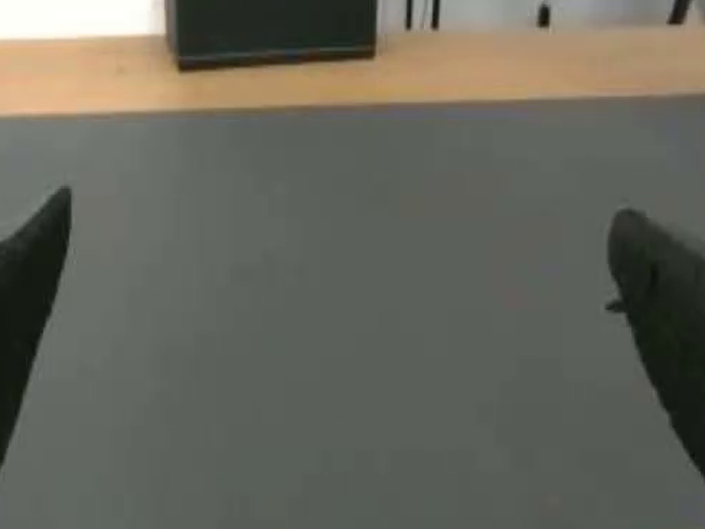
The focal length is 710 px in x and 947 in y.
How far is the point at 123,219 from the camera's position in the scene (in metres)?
0.392

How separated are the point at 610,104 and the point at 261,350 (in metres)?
0.418

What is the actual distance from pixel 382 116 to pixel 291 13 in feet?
0.527

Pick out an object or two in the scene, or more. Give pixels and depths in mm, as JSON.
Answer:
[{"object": "mat", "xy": [315, 287], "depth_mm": 354}]

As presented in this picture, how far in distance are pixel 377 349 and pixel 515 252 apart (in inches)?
4.50

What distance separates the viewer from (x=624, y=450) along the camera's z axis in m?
0.271

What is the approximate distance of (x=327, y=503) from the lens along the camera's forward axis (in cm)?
24.5

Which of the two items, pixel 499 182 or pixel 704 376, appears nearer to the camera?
pixel 704 376

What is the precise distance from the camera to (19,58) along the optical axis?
67.7 centimetres

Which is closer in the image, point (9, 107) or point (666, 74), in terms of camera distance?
point (9, 107)

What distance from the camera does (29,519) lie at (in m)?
0.228

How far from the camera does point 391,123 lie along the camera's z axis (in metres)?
0.554

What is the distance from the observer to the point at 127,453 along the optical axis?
25.5 centimetres

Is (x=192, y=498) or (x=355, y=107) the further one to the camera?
(x=355, y=107)

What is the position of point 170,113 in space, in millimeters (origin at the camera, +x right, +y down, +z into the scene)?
(-145, -91, 547)

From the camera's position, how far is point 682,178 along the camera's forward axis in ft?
1.593

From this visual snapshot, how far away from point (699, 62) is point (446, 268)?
514 mm

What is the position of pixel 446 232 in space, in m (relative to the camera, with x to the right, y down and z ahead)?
(0.053, -0.014, 0.409)
